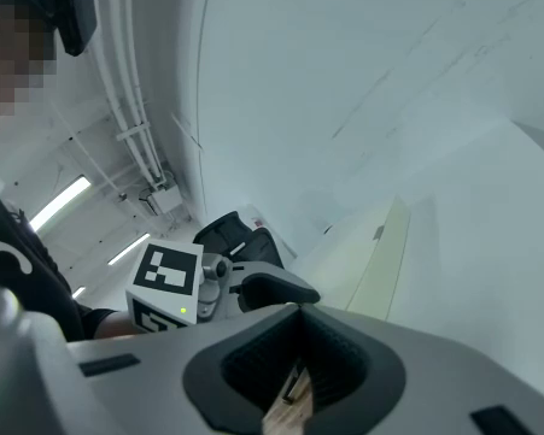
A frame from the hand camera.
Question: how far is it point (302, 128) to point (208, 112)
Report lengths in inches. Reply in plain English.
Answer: A straight line from point (302, 128) to point (208, 112) would be 39.8 in long.

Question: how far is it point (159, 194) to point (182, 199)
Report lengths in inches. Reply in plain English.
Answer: A straight line from point (159, 194) to point (182, 199) would be 48.0 in long.

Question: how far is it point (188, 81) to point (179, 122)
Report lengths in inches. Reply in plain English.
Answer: A straight line from point (188, 81) to point (179, 122) would be 30.8 in long.

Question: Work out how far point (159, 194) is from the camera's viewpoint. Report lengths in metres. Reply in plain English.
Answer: Point (159, 194) is at a depth of 3.487 m.

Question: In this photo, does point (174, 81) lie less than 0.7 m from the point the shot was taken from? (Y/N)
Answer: N.

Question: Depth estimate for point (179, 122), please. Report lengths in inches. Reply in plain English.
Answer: Measured from the camera, point (179, 122) is 79.2 in away.

